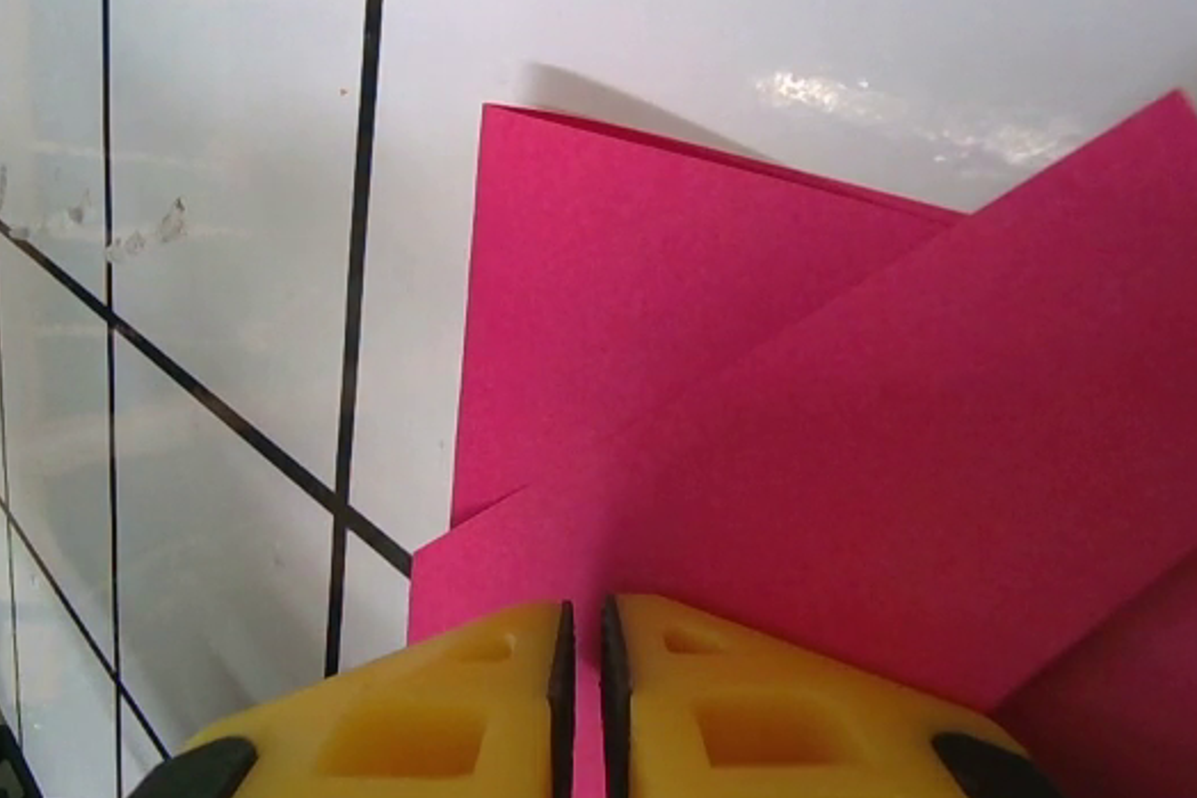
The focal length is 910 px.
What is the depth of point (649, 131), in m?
0.088
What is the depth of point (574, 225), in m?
0.089
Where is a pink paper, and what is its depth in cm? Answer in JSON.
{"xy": [951, 467], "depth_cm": 6.4}
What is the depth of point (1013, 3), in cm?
6.3
